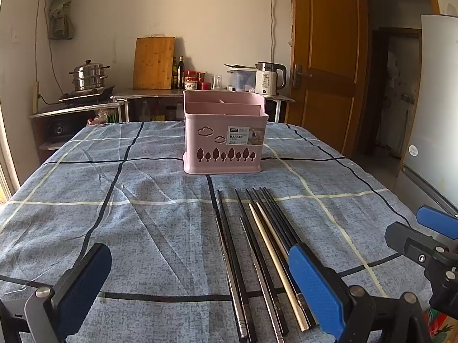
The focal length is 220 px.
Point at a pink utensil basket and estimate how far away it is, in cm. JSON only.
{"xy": [225, 137], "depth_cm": 37.6}
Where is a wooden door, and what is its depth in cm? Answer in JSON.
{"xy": [325, 57], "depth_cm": 127.7}
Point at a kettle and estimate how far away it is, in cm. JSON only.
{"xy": [270, 78], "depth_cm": 126.7}
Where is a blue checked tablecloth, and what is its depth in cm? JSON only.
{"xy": [139, 218], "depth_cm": 28.0}
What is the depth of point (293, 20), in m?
1.17
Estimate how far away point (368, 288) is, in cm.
17.1
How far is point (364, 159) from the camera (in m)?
2.46
